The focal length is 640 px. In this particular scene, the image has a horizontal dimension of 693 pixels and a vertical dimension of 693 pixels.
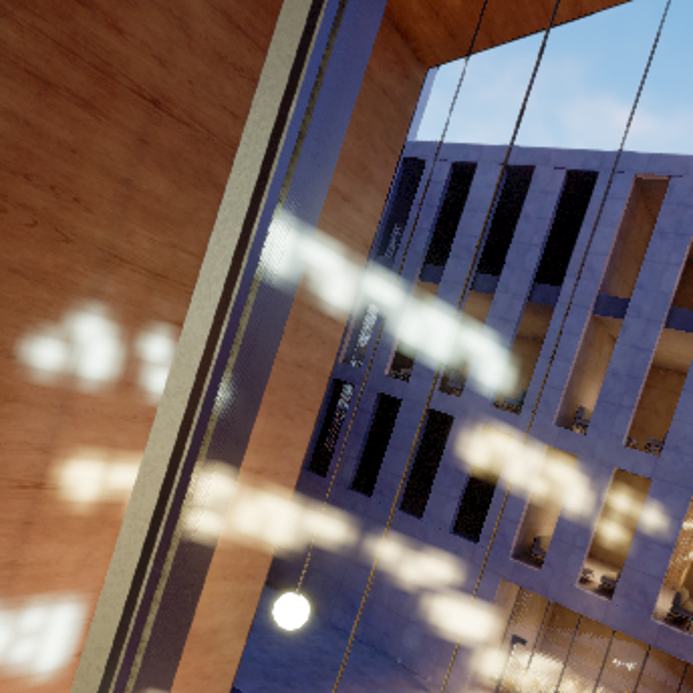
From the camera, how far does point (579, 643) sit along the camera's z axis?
2211cm

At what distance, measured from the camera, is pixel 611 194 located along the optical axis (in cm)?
1855

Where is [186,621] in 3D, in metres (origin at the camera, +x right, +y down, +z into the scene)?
(-0.35, 0.61, 1.39)

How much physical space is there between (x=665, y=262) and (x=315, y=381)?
50.6 feet

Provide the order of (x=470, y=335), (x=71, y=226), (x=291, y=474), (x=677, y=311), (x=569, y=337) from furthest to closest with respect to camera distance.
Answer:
1. (x=470, y=335)
2. (x=569, y=337)
3. (x=677, y=311)
4. (x=291, y=474)
5. (x=71, y=226)

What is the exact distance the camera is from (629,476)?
74.3 feet

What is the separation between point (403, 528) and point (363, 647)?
3.87 m

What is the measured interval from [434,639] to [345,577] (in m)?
3.65

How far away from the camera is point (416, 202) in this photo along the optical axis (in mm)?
22467

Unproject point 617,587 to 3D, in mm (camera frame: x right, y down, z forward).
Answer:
(7074, 6308, 15762)

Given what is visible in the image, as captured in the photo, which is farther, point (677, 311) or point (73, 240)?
point (677, 311)

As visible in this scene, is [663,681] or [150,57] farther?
[663,681]

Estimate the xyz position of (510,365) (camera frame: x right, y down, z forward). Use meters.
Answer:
(6.85, 0.91, 26.40)

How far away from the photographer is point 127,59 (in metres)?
3.28

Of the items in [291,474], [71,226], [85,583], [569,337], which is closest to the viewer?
[71,226]

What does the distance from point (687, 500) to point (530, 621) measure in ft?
26.8

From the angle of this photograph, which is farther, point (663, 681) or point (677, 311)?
point (663, 681)

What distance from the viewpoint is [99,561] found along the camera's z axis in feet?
12.0

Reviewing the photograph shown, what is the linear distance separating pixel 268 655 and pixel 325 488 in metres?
6.26

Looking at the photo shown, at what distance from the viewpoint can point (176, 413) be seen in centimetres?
132

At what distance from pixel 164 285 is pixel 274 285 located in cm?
241

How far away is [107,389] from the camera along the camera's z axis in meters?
3.50

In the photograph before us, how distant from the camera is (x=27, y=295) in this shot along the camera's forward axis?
3105 mm
